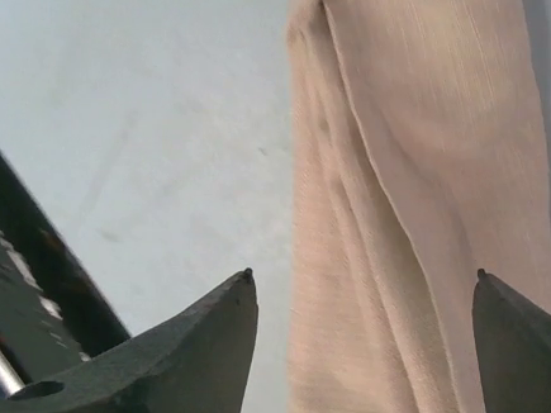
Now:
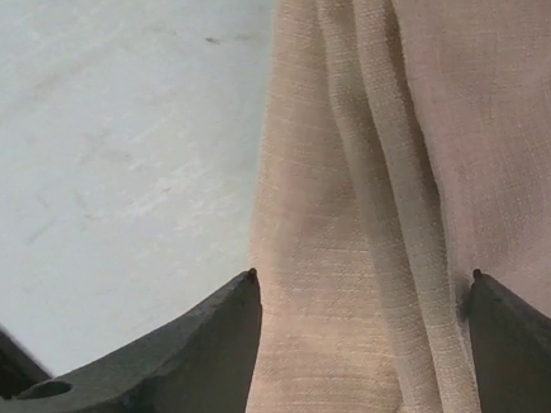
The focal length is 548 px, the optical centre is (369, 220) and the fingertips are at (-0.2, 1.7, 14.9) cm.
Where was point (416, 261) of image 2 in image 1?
[386, 301]
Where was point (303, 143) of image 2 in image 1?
[313, 217]
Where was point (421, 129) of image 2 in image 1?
[386, 197]
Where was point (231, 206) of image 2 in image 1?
[283, 268]
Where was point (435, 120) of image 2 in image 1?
[393, 193]
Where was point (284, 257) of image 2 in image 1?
[309, 304]
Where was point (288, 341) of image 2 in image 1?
[321, 376]
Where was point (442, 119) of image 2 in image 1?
[401, 191]
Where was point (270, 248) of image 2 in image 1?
[299, 297]
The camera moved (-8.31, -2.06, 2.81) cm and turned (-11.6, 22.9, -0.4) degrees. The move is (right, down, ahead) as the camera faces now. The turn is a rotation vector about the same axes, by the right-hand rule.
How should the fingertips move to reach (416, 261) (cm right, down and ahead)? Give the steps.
Same point in image 1: (386, 301)
Lens distortion: small
Corrected for the turn = (386, 301) rotated by (11.6, -22.9, 0.4) degrees = (157, 189)
Disparity in x = 157 - 416 = -259 px
Pixels from centre = 157 - 369 = -212 px
Depth = (focal length · move right - pixels from centre · move ahead) / disparity = (548 · (-8.31) - (-212) · 2.81) / (-259) = (-4553.88 - (-595.72)) / (-259) = -3958.16 / (-259) = 15.3 cm
Right of the camera = (x - centre x) · depth / focal length = (416 - 369) · 15.3 / 548 = 1.3 cm
Down from the camera = (y - centre y) · depth / focal length = (261 - 220) · 15.3 / 548 = 1.1 cm
Offset = (right, down, depth) - fingertips = (1.3, 1.1, 15.3) - (-0.2, 1.7, 14.9) = (1.5, -0.6, 0.4) cm
Is that point where the fingertips would close? maybe
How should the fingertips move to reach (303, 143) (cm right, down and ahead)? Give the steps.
Same point in image 1: (313, 217)
Lens distortion: small
Corrected for the turn = (313, 217) rotated by (11.6, -22.9, 0.4) degrees = (64, 93)
Disparity in x = 64 - 303 = -239 px
Pixels from centre = 64 - 369 = -305 px
Depth = (focal length · move right - pixels from centre · move ahead) / disparity = (548 · (-8.31) - (-305) · 2.81) / (-239) = (-4553.88 - (-857.05)) / (-239) = -3696.83 / (-239) = 15.5 cm
Right of the camera = (x - centre x) · depth / focal length = (303 - 369) · 15.5 / 548 = -1.9 cm
Down from the camera = (y - centre y) · depth / focal length = (143 - 220) · 15.5 / 548 = -2.2 cm
Offset = (right, down, depth) - fingertips = (-1.9, -2.2, 15.5) - (-0.2, 1.7, 14.9) = (-1.7, -3.9, 0.6) cm
Is that point where the fingertips would close? no
